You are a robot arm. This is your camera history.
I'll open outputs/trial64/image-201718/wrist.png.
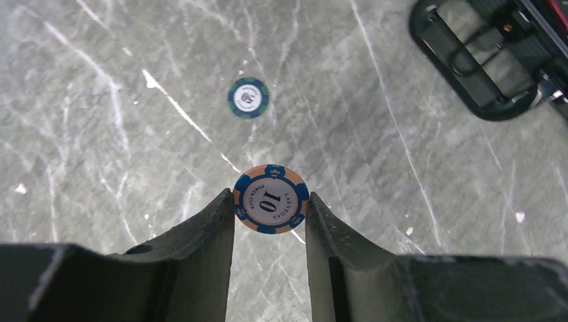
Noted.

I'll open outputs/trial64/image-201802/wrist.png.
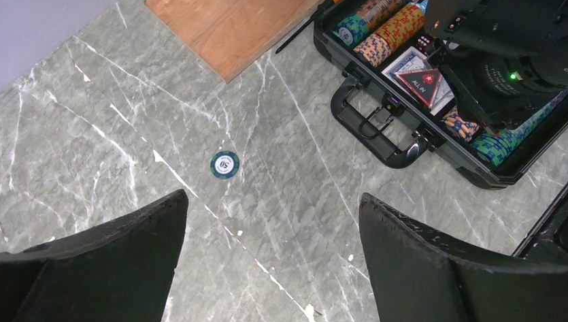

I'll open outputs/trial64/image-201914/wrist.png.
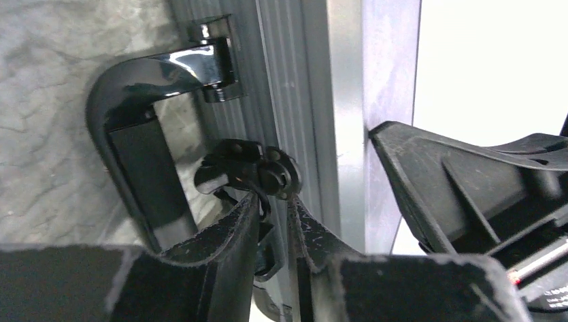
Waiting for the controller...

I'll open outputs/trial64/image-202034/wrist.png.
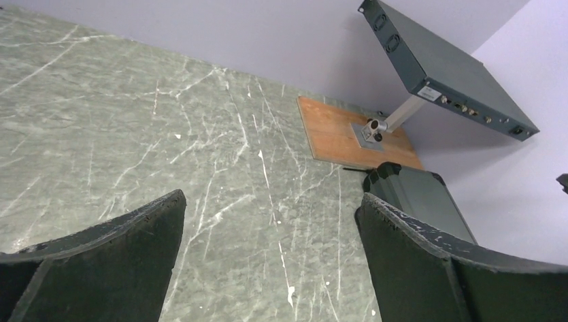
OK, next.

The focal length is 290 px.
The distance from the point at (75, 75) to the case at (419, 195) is 75.6 centimeters.
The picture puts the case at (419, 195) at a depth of 68.0 centimeters.
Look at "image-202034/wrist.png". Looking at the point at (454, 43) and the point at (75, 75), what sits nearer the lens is the point at (75, 75).
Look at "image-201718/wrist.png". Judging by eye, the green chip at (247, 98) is 28.7 centimeters from the camera.
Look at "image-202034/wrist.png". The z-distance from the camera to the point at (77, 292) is 7.1 centimeters.
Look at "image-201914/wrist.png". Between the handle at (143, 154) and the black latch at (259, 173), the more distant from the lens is the black latch.
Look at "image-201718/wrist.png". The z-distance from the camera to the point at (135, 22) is 29.2 centimeters.
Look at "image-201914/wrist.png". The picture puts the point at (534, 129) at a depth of 33.3 centimeters.
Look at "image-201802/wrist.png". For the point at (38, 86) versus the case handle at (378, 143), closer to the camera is the case handle at (378, 143).
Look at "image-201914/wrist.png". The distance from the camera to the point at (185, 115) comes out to 17.1 centimeters.
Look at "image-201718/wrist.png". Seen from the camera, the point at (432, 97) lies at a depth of 28.2 centimeters.
